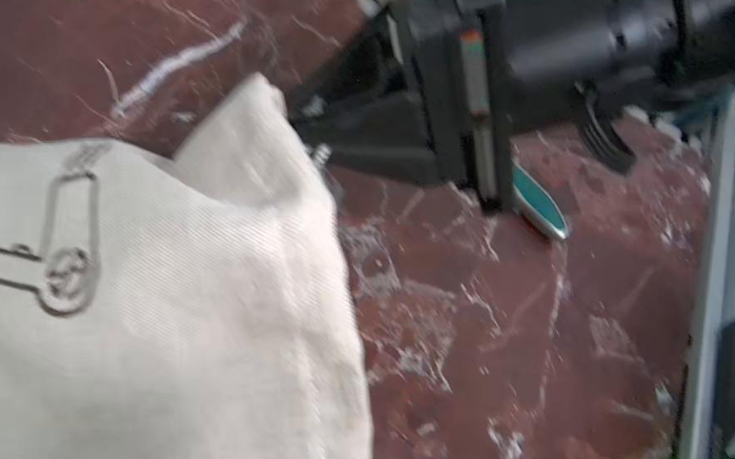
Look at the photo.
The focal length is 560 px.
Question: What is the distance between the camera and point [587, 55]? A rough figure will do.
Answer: It's roughly 0.20m from the lens.

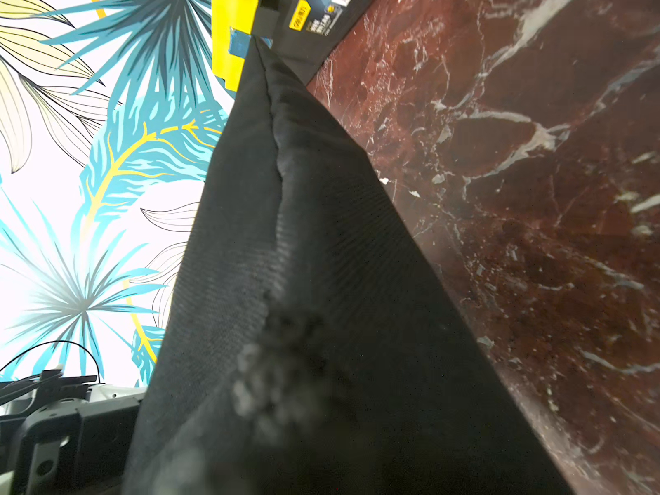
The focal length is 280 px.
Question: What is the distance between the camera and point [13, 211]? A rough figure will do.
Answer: It's roughly 0.52m from the lens.

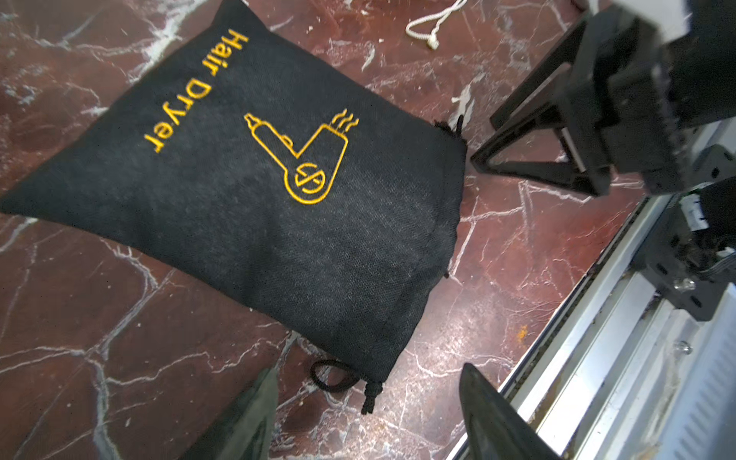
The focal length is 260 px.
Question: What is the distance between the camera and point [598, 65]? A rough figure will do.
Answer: It's roughly 0.12m from the lens.

